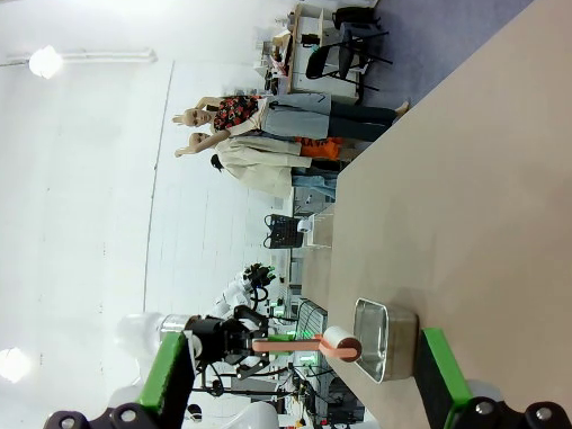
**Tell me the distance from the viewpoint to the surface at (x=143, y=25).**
3.822 m

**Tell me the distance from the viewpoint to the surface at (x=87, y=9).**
3.472 m

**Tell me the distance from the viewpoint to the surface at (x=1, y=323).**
3.552 m

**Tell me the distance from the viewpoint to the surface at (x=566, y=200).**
0.309 m

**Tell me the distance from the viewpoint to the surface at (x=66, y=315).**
3.698 m

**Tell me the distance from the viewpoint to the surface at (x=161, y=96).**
4.245 m

